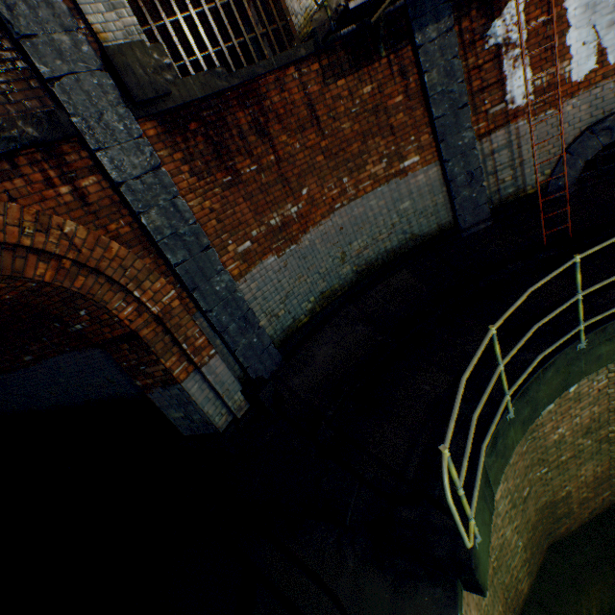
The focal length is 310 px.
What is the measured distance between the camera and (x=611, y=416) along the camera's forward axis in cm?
520

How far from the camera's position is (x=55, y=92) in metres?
3.31

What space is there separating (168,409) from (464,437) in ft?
13.9

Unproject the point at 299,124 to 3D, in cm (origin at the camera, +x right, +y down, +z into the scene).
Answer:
(-14, -315, 529)

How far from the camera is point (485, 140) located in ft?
20.0

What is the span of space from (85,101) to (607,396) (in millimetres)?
8453

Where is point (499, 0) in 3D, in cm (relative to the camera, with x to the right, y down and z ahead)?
(320, -512, 513)

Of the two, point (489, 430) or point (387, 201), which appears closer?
point (489, 430)

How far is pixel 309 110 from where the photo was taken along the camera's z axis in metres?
5.29

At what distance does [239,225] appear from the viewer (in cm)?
504

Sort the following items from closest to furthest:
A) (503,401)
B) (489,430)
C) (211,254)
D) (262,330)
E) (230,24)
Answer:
(489,430), (503,401), (211,254), (262,330), (230,24)

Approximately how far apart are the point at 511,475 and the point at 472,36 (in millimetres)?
7302

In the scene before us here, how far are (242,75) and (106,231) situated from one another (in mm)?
3093

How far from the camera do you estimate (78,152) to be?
3598mm

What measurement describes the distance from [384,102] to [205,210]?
3.87 m

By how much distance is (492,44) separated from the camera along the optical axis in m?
5.41

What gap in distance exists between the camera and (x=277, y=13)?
296 inches

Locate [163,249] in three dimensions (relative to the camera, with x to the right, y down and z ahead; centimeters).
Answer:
(-191, -77, 409)

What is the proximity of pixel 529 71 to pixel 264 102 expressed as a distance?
483 centimetres

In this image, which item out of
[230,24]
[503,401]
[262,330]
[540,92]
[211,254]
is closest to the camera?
[503,401]

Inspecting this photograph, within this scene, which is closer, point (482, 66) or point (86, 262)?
point (86, 262)

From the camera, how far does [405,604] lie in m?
2.87
